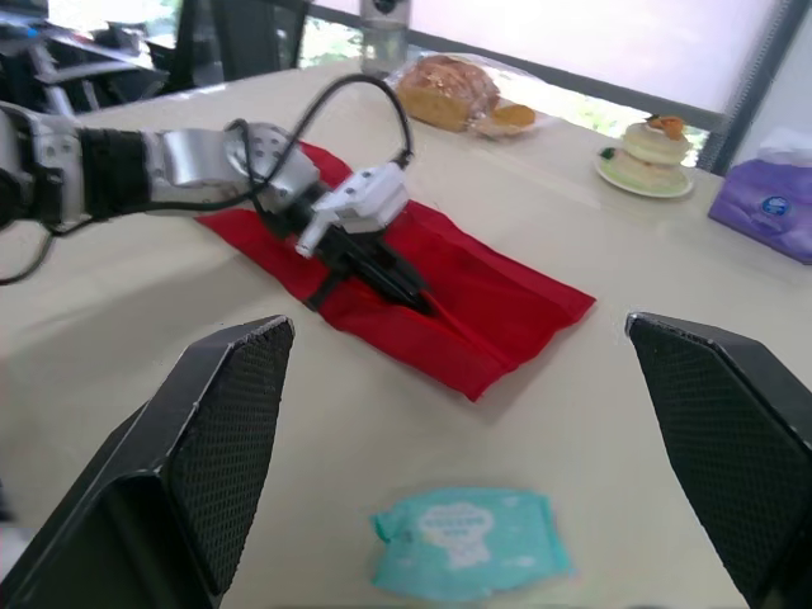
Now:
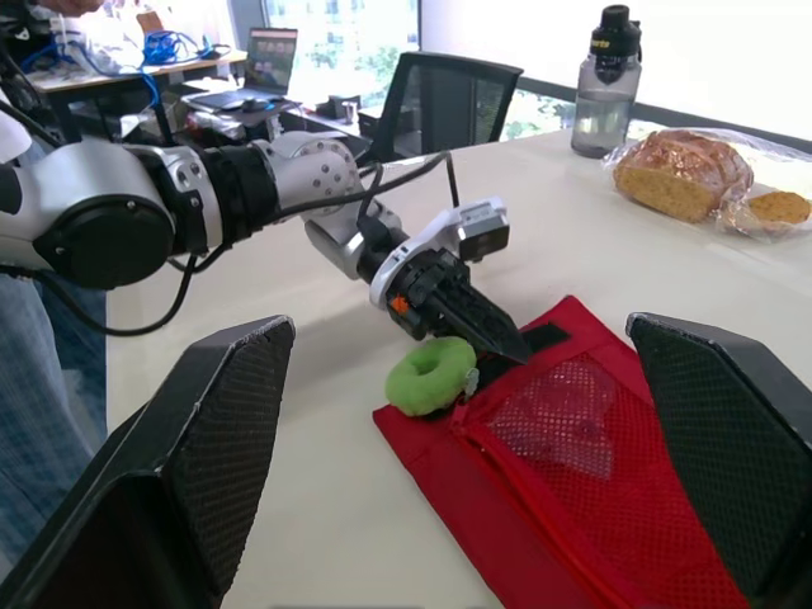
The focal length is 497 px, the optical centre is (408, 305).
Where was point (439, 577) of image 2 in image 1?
hidden
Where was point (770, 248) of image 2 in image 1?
[510, 147]
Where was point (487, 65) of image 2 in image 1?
out of view
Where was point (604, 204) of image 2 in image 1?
[389, 121]
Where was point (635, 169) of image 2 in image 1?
[409, 89]
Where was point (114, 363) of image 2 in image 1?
out of view
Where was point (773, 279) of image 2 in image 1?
[508, 169]
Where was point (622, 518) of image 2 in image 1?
[398, 328]
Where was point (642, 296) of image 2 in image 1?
[416, 188]
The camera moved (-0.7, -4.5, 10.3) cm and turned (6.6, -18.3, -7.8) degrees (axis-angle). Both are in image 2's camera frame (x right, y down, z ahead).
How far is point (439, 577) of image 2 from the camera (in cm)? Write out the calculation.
In image 1: hidden, so can't triangulate
Depth ≈ 25.1 cm
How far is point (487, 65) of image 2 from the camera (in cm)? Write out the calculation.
In image 1: out of view, so can't triangulate
Depth ≈ 99.5 cm
